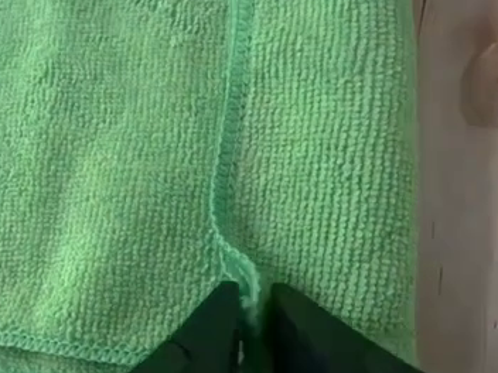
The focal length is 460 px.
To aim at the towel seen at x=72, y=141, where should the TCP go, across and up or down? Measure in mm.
left by 52, up by 34

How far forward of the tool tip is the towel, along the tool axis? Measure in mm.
32

